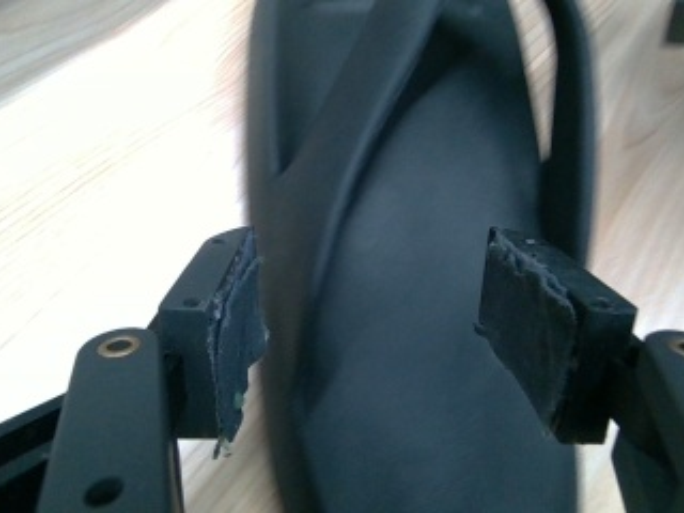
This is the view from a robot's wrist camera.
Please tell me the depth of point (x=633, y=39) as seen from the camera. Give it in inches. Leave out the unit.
9.8
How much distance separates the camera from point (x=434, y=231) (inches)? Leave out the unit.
6.8
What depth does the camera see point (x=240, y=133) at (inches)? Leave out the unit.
6.9
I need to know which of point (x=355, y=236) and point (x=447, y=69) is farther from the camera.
point (x=447, y=69)
